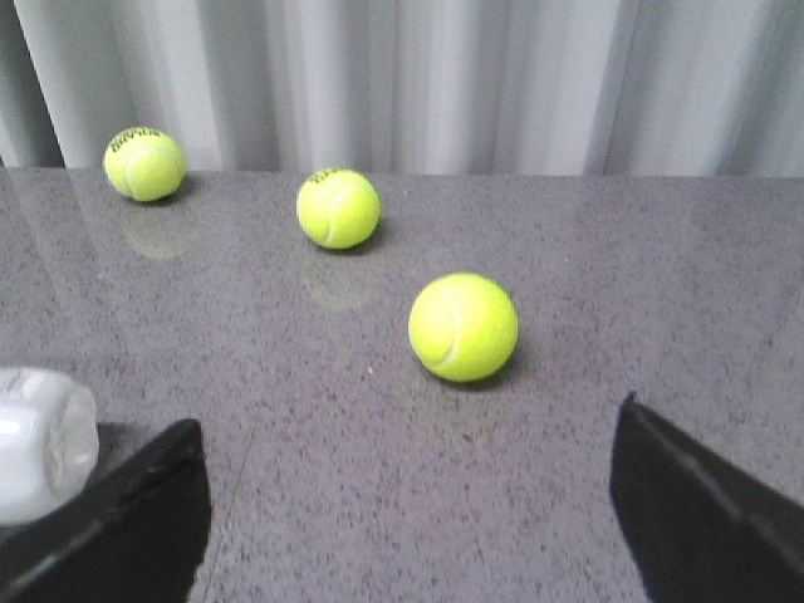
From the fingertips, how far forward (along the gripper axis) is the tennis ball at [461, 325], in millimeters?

227

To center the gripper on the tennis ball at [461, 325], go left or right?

right

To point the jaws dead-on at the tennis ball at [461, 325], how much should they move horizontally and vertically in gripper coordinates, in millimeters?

right: 35 / down: 75

